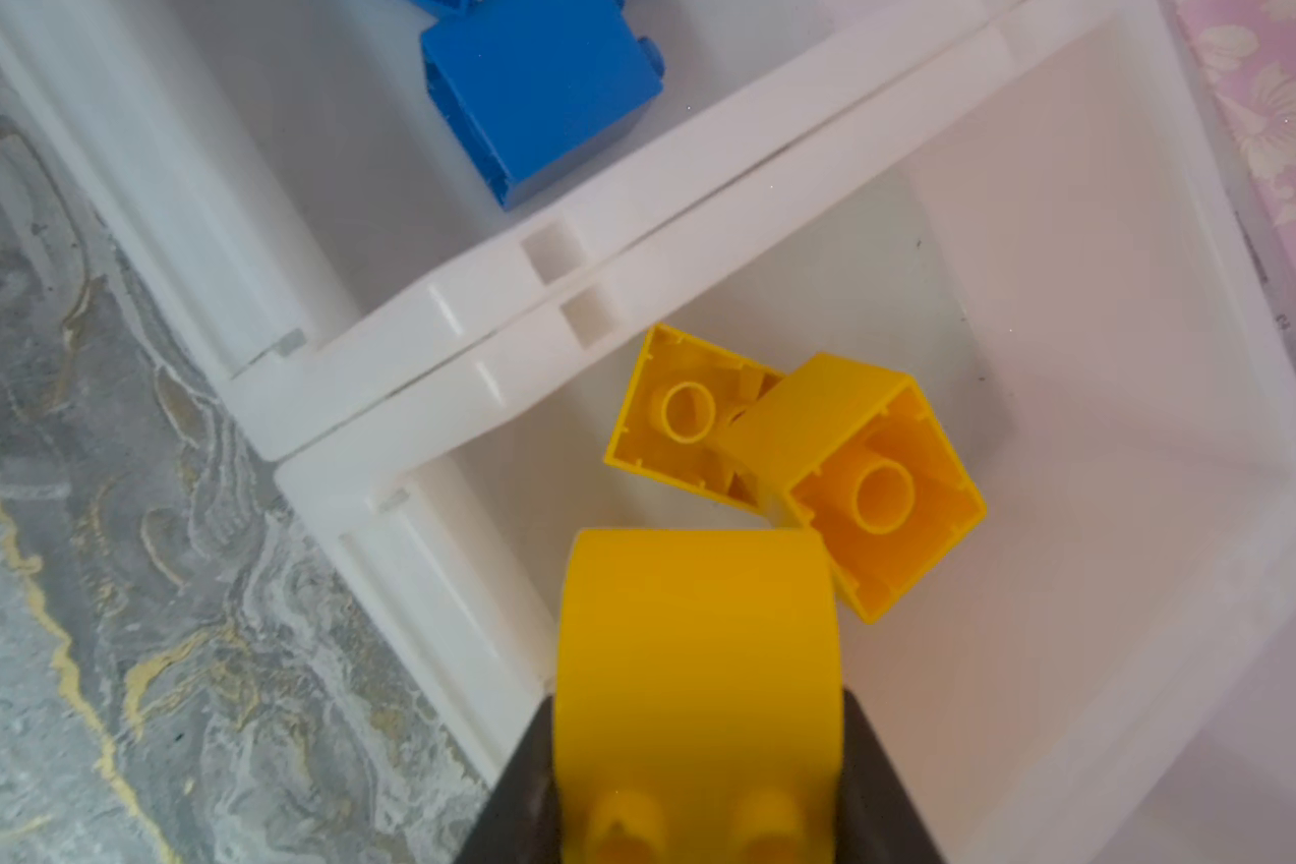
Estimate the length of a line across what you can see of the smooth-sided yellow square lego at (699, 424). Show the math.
True span: about 3.1 cm
Opposite edges: (679, 487), (724, 350)
Apparent span = sqrt((724 - 679)^2 + (487 - 350)^2) = 144 px
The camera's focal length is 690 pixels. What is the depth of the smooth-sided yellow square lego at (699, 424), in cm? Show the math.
Depth = focal length * true span / apparent span = 690 * 3.1 / 144 = 14.9 cm
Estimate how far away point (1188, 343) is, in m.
0.151
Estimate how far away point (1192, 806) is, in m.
0.217
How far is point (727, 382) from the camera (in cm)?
16.1
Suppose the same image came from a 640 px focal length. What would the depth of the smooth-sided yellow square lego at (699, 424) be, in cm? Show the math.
Depth = focal length * true span / apparent span = 640 * 3.1 / 144 = 13.8 cm
